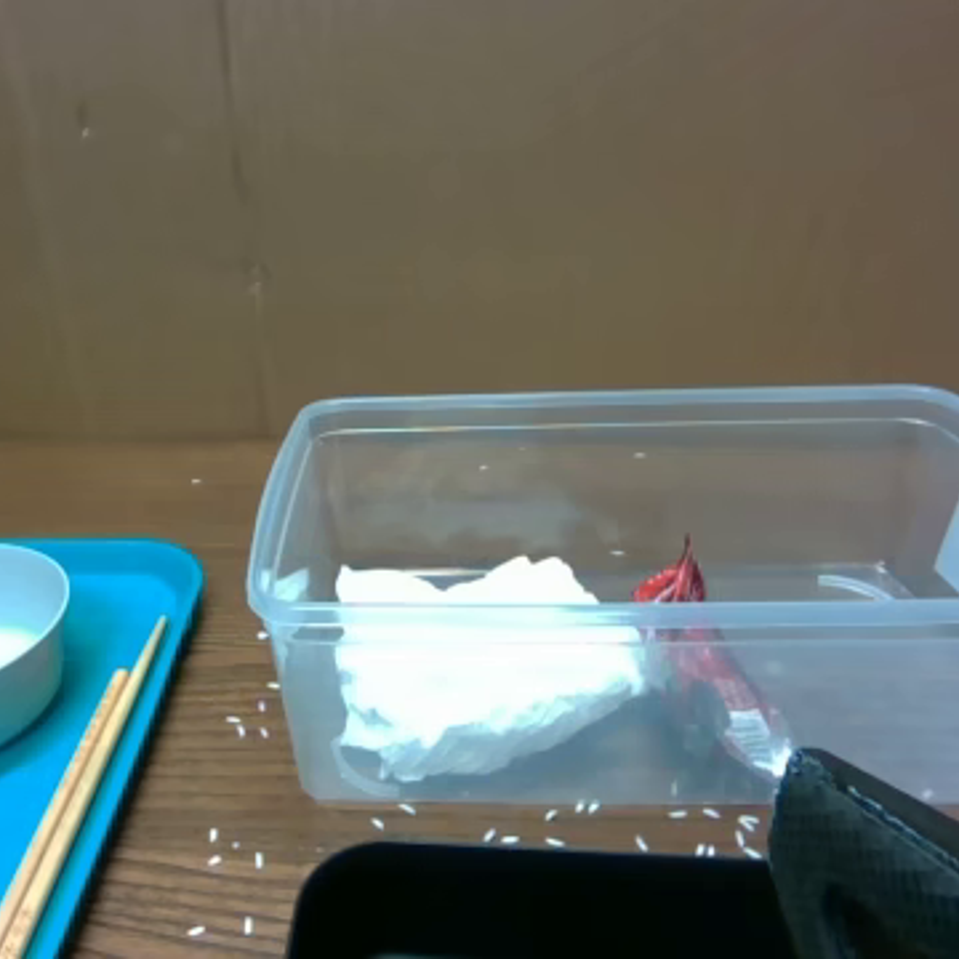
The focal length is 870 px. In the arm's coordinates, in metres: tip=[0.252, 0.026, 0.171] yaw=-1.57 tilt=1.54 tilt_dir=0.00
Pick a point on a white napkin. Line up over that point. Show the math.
White napkin: pixel (483, 669)
Where the gripper would land: below the image
Error right in the image: about 0.036 m
Error up in the image: about 0.162 m
Image right, in the arm's axes = (cos(yaw), sin(yaw)) = (cos(-1.57), sin(-1.57)) = (0.001, -1.000)
Image up, in the arm's axes = (-sin(yaw), cos(yaw)) = (1.000, 0.001)
Move = error right * image right + error up * image up = 0.036 * (0.001, -1.000) + 0.162 * (1.000, 0.001) = (0.162, -0.036) m
Target = tip + move = (0.252, 0.026) + (0.162, -0.036) = (0.414, -0.010) m
Distance to move = sqrt(0.162^2 + (-0.036)^2) = 0.166 m
Lined up before moving (within 0.02 m)? 0.166 >= 0.02, so no
